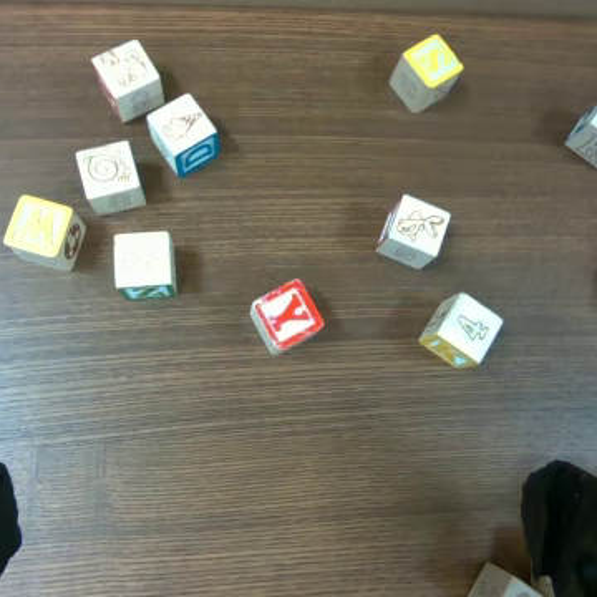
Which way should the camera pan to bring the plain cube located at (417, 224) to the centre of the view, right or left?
right
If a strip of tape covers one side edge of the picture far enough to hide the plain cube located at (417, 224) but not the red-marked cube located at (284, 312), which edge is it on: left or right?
right
